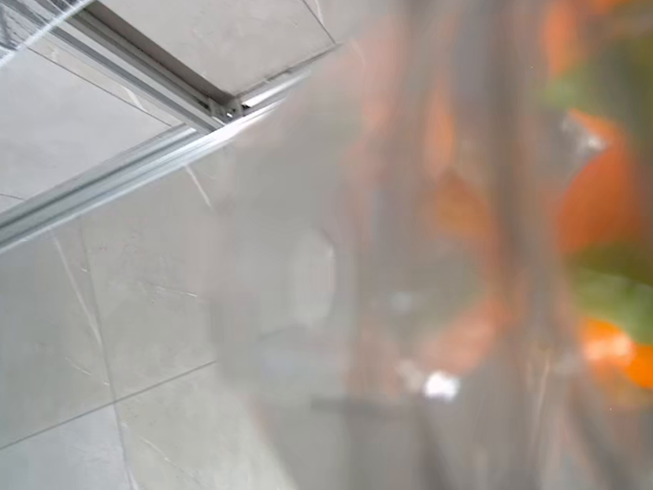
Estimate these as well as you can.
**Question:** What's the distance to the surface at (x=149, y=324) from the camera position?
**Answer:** 0.794 m or so.

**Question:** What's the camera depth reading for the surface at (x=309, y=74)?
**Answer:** About 0.704 m.

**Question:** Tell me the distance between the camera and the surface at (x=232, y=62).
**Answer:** Depth: 0.683 m.

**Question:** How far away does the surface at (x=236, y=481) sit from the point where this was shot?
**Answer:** It's 0.706 m away.

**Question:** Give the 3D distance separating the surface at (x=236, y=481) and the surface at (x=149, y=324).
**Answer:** Estimated: 0.236 m.

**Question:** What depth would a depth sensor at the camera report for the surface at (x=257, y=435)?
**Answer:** Somewhere near 0.702 m.

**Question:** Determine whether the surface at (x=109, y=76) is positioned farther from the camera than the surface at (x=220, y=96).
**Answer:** no

